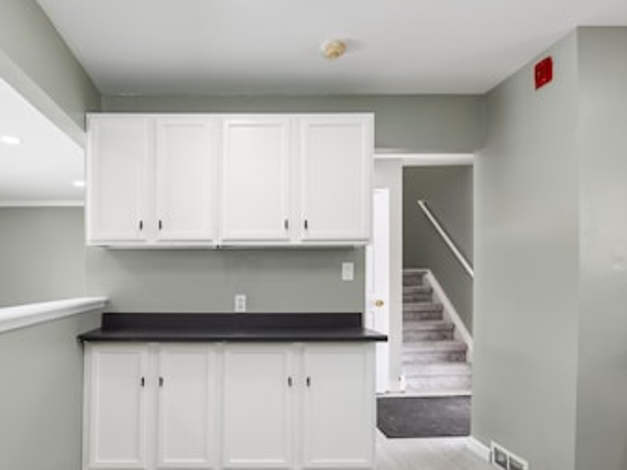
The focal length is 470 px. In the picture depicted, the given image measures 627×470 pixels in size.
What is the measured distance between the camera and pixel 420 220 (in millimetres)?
7558

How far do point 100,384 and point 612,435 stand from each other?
2766 millimetres

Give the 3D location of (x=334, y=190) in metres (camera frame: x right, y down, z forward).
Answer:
(0.09, -0.25, 2.96)

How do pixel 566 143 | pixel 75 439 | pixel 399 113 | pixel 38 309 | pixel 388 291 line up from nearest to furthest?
pixel 38 309 → pixel 75 439 → pixel 566 143 → pixel 399 113 → pixel 388 291

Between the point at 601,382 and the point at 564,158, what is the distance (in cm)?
118

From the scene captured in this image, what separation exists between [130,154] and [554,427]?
9.38ft

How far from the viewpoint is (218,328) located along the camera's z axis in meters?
2.91

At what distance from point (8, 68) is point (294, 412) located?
2240 mm

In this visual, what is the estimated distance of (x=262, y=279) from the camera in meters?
3.13

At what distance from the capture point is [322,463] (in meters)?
2.67

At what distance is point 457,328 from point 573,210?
378 centimetres

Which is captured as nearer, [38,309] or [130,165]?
[38,309]

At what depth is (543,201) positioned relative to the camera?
294 centimetres

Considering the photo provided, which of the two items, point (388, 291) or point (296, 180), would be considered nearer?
point (296, 180)

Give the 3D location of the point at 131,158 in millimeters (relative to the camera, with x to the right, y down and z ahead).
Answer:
(-1114, -457, 2758)

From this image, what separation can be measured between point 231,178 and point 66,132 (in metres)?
0.99

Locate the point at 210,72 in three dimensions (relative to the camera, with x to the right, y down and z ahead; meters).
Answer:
(-0.65, -0.97, 2.90)

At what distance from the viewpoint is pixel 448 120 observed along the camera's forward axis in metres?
3.54

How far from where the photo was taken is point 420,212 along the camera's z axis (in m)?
7.59

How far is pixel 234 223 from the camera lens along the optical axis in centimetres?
282

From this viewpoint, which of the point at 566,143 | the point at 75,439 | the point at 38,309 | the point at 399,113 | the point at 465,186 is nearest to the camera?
the point at 38,309

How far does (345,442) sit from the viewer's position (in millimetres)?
2716
